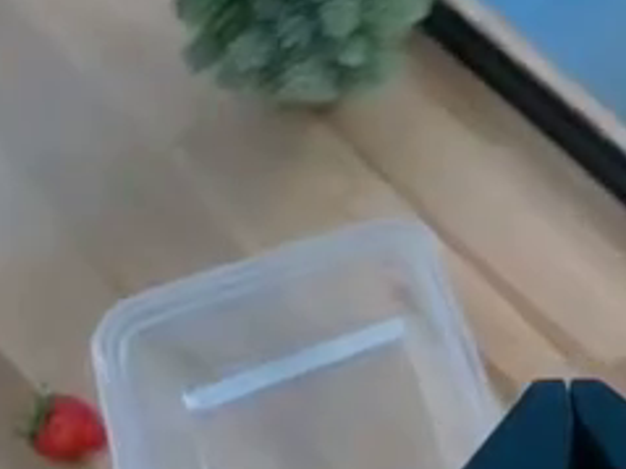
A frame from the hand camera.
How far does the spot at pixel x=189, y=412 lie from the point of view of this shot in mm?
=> 471 mm.
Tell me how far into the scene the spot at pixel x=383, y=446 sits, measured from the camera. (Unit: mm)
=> 448 mm.
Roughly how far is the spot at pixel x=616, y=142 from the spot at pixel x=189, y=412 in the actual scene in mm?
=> 295 mm.
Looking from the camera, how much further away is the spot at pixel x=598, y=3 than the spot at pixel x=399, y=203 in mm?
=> 1177 mm.
